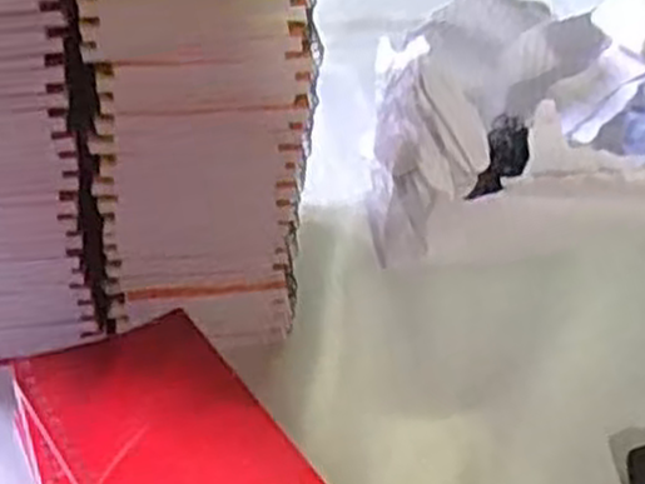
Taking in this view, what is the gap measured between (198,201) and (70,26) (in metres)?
0.10

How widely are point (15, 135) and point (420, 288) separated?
24.3cm

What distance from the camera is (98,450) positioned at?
0.38 meters

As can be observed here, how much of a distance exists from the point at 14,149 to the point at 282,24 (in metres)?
0.12

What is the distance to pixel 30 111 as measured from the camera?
15.80 inches

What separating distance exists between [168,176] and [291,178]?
0.06 m

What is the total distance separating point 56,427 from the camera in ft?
1.28

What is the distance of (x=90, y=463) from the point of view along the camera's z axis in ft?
1.24

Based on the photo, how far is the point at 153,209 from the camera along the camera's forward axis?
1.468 feet

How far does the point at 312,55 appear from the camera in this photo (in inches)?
16.35

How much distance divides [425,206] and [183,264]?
13.0cm

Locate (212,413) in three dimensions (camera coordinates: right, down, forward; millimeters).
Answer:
(-45, 70, 400)

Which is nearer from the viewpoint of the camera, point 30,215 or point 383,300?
point 30,215

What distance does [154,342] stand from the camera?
0.43 metres

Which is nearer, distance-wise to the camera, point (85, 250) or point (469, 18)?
point (85, 250)

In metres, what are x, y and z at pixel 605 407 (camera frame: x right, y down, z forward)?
(0.141, 0.083, 0.494)

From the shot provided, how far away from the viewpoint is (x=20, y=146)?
0.41 meters

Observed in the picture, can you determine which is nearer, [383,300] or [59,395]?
[59,395]

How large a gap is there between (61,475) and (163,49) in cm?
17.2

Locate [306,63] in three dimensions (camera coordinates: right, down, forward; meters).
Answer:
(-0.007, -0.074, 0.409)

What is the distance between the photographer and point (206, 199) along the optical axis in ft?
1.47

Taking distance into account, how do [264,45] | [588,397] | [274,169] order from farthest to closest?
[588,397], [274,169], [264,45]

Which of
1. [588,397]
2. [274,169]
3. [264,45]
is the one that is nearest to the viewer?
[264,45]
